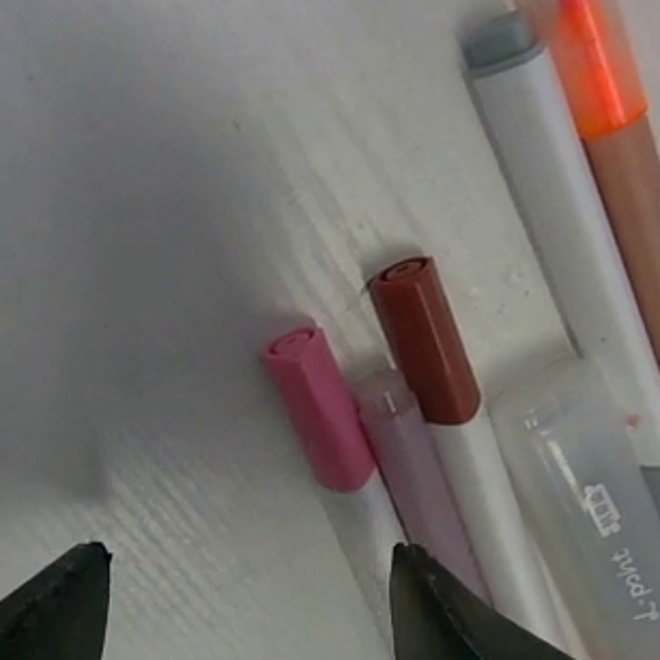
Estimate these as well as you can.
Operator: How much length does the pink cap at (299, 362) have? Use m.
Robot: 0.03 metres
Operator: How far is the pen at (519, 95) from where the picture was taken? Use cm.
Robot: 14 centimetres
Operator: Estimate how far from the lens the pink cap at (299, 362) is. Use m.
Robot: 0.15 metres
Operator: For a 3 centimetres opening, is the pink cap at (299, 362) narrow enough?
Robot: yes
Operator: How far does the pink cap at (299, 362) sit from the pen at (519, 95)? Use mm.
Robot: 59 millimetres
